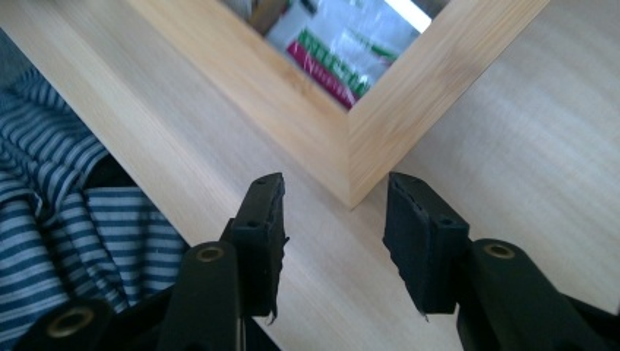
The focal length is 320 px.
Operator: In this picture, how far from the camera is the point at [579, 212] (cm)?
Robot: About 17.2 centimeters
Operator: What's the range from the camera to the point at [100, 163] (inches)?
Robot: About 9.5 inches
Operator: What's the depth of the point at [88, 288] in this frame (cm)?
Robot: About 22.3 centimeters
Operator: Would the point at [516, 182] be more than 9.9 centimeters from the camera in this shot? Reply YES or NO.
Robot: YES
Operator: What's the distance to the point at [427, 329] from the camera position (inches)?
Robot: About 7.2 inches
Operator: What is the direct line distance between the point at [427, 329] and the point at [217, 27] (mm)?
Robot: About 188 millimeters
